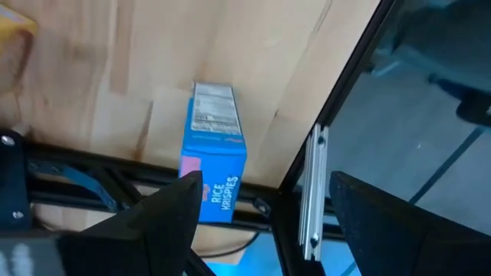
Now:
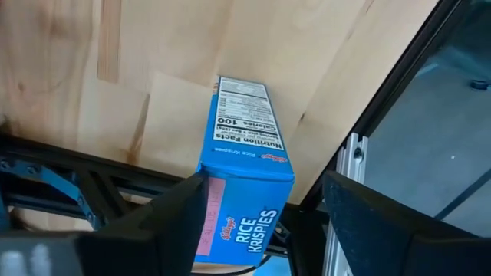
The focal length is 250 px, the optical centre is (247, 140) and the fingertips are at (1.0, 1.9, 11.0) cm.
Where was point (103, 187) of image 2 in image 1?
[118, 180]
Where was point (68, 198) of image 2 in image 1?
[87, 191]
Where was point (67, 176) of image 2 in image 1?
[87, 172]
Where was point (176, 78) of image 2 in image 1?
[175, 88]
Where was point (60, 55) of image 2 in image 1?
[79, 74]
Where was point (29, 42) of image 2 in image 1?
[55, 65]
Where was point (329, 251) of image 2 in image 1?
[303, 220]
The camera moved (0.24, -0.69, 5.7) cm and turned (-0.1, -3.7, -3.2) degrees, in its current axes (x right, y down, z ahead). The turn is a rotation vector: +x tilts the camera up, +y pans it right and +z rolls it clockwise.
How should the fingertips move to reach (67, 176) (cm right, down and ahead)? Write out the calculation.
In image 1: (87, 172)
Lens distortion: small
Corrected for the turn = (87, 172) rotated by (0.1, 3.7, 3.2) degrees = (107, 162)
Parallax in x = 107 − 67 = 40 px
Pixels from centre = 107 − 247 = -140 px
Depth = (focal length × move right − pixels from centre × move ahead) / parallax = (250 × 0.24 − (-140) × 5.7) / 40 = (60 − (-798)) / 40 = 858 / 40 = 21.4 cm
Right of the camera ≈ -15.6 cm
Down from the camera ≈ 3.2 cm
Offset = (right, down, depth) − fingertips = (-15.6, 3.2, 21.4) − (1.0, 1.9, 11.0) = (-16.6, 1.3, 10.4) cm
Between the fingers? no
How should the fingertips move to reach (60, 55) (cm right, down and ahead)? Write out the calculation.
In image 1: (79, 74)
Lens distortion: small
Corrected for the turn = (79, 74) rotated by (0.1, 3.7, 3.2) degrees = (105, 68)
Parallax in x = 105 − 60 = 45 px
Pixels from centre = 105 − 247 = -142 px
Depth = (focal length × move right − pixels from centre × move ahead) / parallax = (250 × 0.24 − (-142) × 5.7) / 45 = (60 − (-809.4)) / 45 = 869.4 / 45 = 19.3 cm
Right of the camera ≈ -14.7 cm
Down from the camera ≈ -6.7 cm
Offset = (right, down, depth) − fingertips = (-14.7, -6.7, 19.3) − (1.0, 1.9, 11.0) = (-15.7, -8.6, 8.3) cm
Between the fingers? no
